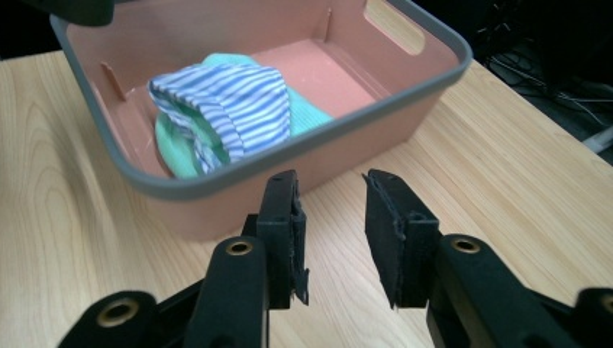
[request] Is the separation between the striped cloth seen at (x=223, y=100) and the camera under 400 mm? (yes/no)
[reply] Yes.
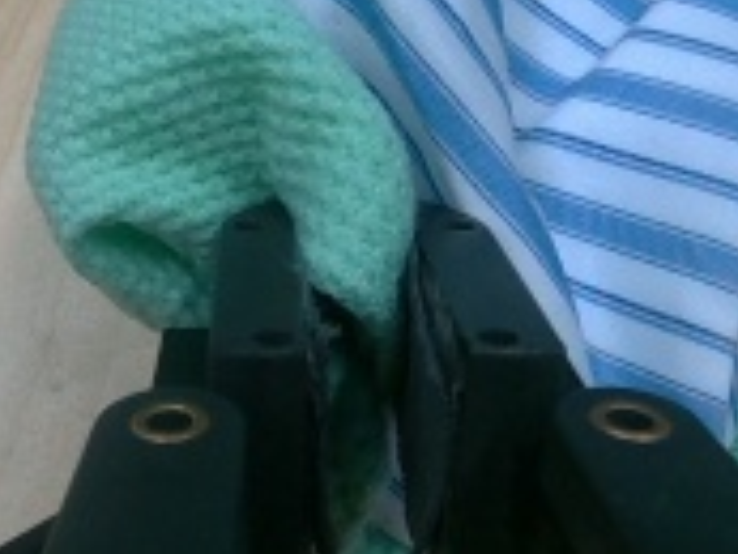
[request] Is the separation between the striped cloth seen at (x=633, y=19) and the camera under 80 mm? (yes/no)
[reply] No.
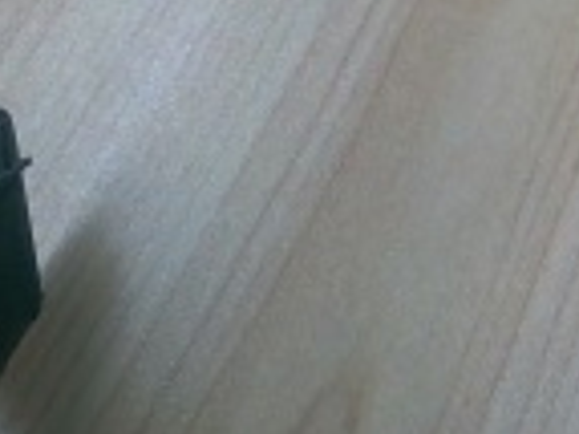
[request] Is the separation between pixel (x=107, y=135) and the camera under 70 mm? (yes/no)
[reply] No.
